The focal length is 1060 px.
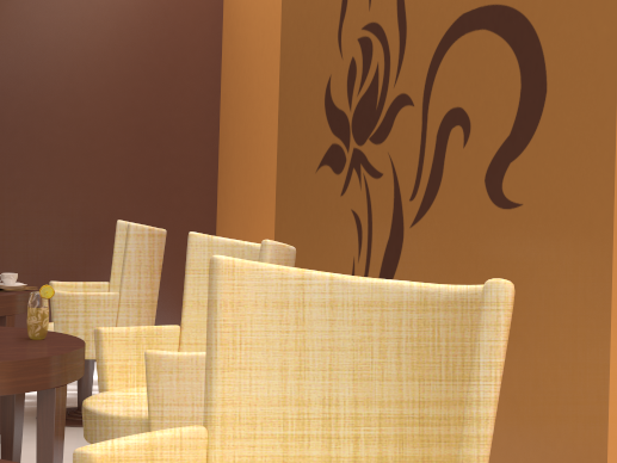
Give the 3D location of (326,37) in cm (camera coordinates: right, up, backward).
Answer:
(8, 85, -463)

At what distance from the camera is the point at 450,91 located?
334 cm

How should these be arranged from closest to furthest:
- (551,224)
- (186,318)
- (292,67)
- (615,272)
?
1. (615,272)
2. (551,224)
3. (186,318)
4. (292,67)

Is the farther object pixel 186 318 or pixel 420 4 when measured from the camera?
pixel 186 318

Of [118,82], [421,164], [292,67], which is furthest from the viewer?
[118,82]

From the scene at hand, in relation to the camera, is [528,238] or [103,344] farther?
[103,344]

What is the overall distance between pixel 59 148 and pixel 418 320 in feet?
16.2

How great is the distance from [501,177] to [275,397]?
1147 millimetres

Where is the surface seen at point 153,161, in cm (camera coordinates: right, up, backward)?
(-100, 45, -675)

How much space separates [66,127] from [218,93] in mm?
1008

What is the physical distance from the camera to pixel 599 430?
8.19 feet

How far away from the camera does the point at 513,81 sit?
293 cm

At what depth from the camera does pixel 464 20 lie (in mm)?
3247

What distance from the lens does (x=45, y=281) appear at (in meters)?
6.57

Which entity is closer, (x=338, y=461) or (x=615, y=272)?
(x=338, y=461)

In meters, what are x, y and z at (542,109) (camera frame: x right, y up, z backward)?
(0.61, 0.32, -2.77)

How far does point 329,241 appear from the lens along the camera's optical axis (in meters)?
4.52

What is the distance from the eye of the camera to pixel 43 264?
6562 mm

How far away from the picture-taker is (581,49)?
259cm

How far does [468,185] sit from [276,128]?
2.37 metres

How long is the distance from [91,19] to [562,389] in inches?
187

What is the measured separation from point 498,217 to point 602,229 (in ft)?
1.76

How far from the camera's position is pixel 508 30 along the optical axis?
296 cm
